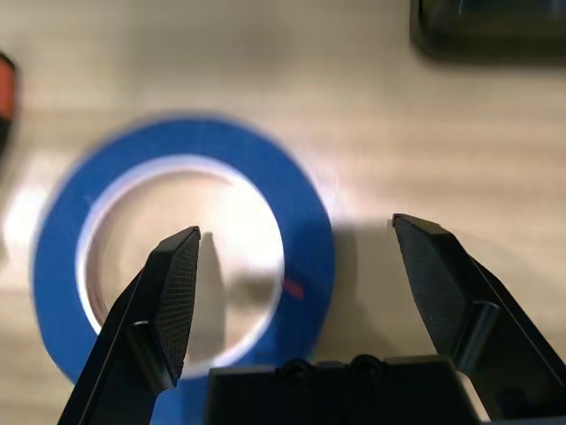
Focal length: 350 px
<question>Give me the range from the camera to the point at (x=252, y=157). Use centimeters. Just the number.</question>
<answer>15.4</answer>
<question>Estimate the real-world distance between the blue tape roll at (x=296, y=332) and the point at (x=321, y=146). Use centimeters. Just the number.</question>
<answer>8.1</answer>
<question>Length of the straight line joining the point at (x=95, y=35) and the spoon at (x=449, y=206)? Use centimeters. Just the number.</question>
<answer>not in this picture</answer>
